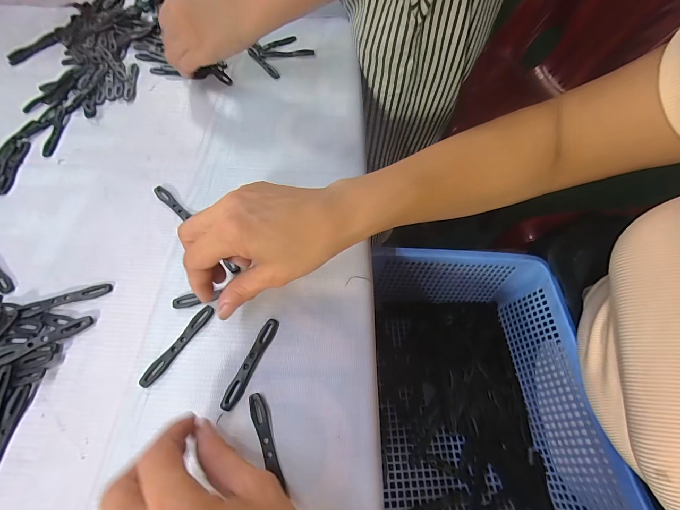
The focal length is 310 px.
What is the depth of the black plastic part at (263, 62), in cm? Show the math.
Edges: (249, 47), (278, 79)
Physical size: about 5.3 cm
Apparent size = sqrt((278 - 249)^2 + (79 - 47)^2) = 43 px
Distance from the camera = focal length * physical size / apparent size = 310 * 5.3 / 43 = 38.2 cm
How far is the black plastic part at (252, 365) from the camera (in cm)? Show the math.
Edges: (274, 318), (224, 411)
Physical size: about 7.8 cm
Apparent size = sqrt((274 - 224)^2 + (411 - 318)^2) = 106 px
Distance from the camera = focal length * physical size / apparent size = 310 * 7.8 / 106 = 22.8 cm
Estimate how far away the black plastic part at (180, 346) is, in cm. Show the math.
Edges: (213, 307), (141, 386)
Physical size: about 8.1 cm
Apparent size = sqrt((213 - 141)^2 + (386 - 307)^2) = 107 px
Distance from the camera = focal length * physical size / apparent size = 310 * 8.1 / 107 = 23.5 cm
